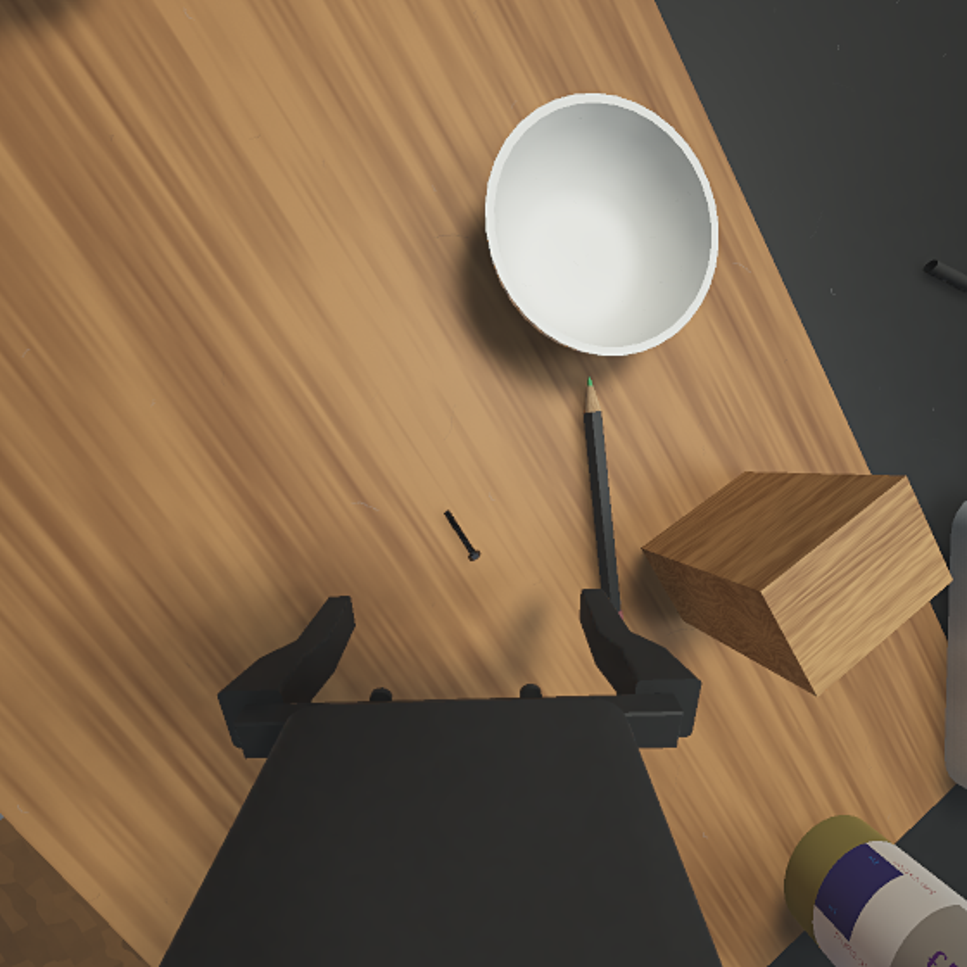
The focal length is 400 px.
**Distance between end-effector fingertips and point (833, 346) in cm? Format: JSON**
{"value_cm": 21.7}

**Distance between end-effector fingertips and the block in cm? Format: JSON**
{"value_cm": 10.6}

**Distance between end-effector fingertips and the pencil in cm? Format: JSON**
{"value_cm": 7.2}

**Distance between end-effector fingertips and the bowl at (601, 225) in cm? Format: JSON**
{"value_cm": 16.2}

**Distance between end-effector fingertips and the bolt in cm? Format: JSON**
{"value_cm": 3.1}

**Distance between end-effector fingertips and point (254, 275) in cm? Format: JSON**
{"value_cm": 14.2}

